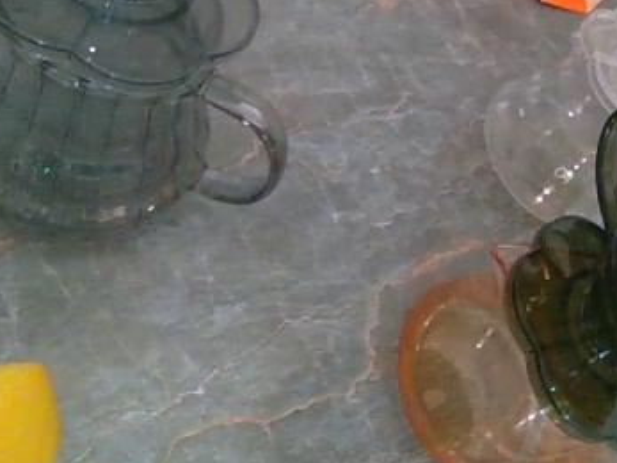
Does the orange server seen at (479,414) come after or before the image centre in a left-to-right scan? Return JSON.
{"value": "after"}
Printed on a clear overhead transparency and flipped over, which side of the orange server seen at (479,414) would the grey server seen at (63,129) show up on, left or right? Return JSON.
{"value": "right"}
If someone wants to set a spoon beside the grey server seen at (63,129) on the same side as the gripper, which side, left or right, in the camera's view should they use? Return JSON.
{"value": "right"}
